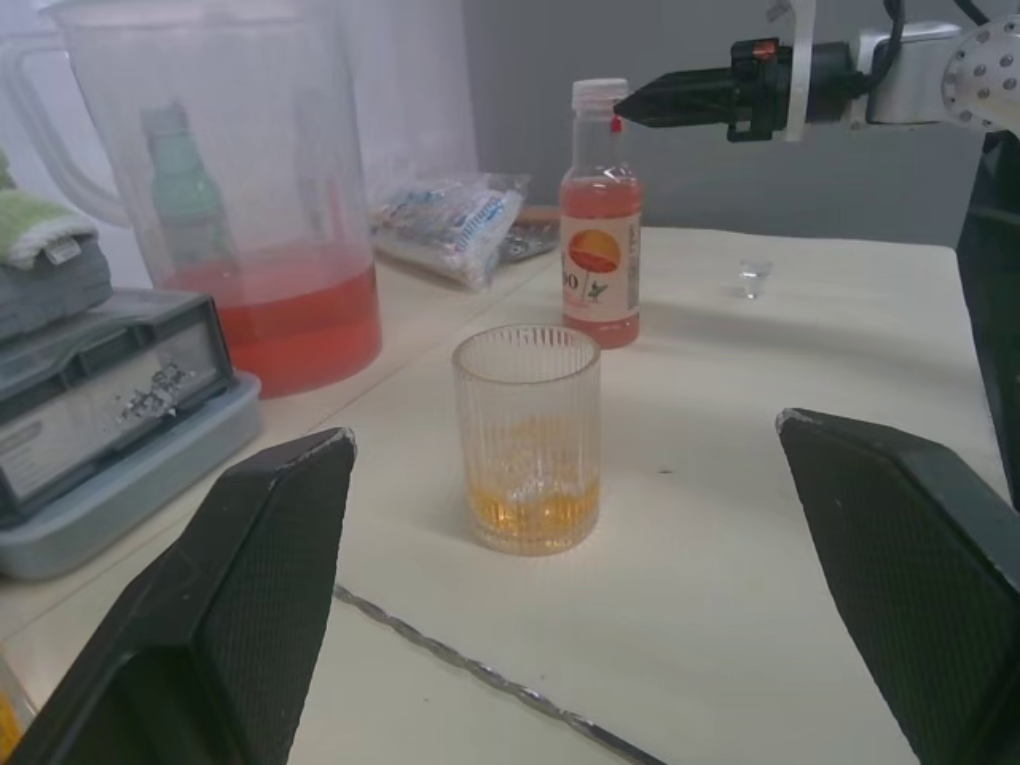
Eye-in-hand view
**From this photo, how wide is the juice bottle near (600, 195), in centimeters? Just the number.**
5.7

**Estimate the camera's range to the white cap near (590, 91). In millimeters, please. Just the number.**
434

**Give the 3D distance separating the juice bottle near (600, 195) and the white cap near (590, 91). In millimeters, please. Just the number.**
70

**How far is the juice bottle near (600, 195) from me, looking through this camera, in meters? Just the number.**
0.455

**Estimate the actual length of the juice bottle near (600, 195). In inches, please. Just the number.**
7.6

